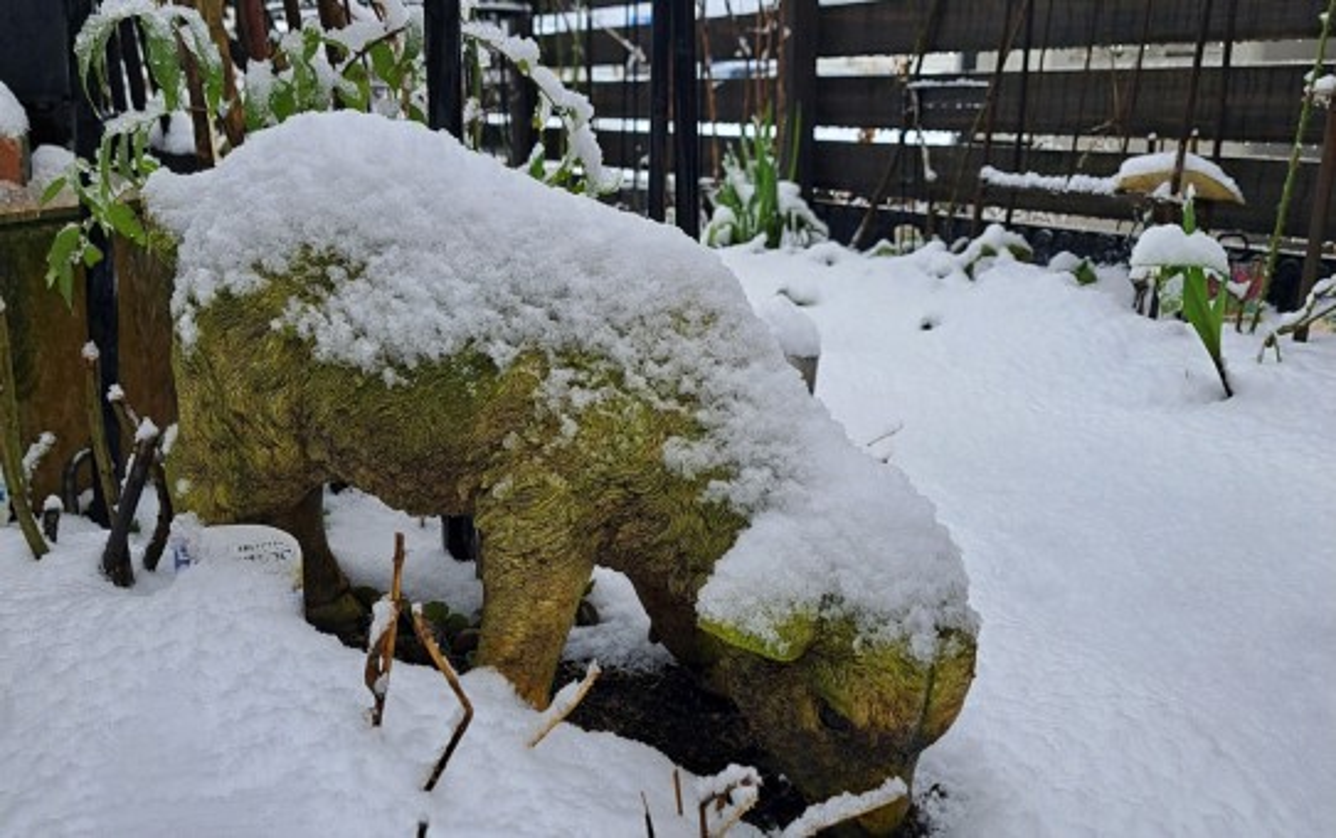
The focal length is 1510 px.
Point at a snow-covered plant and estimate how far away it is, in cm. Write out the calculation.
Location: (1191, 279)
Edge pixels: (1164, 225), (1233, 393)
Size in pixels = √((1233 - 1164)² + (393 - 225)²) = 182 px
Actual size ≈ 25.0 cm
Distance = focal length · actual size / size in pixels = 1510 · 25.0 / 182 = 207.4 cm
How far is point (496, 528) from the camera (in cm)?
110.0
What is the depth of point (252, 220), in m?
1.144
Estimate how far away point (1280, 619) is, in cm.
150.5
